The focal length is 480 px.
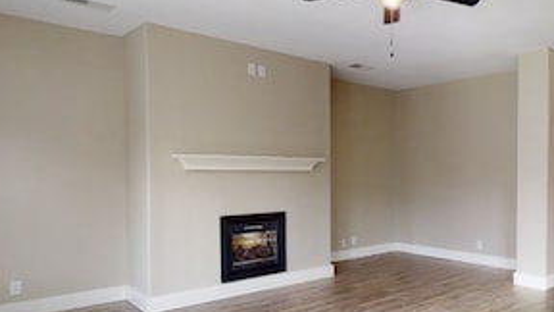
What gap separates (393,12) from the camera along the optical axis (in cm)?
319

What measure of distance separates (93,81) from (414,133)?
4.49m

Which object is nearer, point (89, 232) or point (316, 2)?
point (316, 2)

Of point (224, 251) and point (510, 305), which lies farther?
point (224, 251)

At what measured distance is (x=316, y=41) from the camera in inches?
207

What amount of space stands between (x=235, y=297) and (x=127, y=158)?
72.1 inches

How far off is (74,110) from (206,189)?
1.43 m

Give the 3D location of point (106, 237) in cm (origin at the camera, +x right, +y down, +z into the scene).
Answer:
(-163, 86, 542)

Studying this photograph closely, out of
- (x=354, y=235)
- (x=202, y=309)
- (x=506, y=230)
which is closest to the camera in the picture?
(x=202, y=309)

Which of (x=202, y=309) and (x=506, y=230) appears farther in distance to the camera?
(x=506, y=230)

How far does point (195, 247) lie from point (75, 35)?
7.74ft

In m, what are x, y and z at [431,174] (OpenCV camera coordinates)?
(2.47, 0.29, 7.18)

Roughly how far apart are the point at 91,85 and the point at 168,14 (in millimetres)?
1217

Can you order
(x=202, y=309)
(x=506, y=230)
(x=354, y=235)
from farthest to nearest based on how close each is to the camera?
(x=354, y=235)
(x=506, y=230)
(x=202, y=309)

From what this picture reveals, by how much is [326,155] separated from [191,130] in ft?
5.63

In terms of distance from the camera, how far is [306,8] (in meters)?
4.26

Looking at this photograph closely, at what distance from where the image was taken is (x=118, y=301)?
17.7 feet

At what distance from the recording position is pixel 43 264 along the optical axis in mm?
5136

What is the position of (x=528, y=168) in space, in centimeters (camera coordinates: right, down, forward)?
(292, 13, 501)

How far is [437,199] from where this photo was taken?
707 centimetres

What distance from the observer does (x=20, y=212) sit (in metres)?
5.07

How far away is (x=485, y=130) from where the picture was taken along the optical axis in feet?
21.1

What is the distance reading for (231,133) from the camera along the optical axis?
549 cm
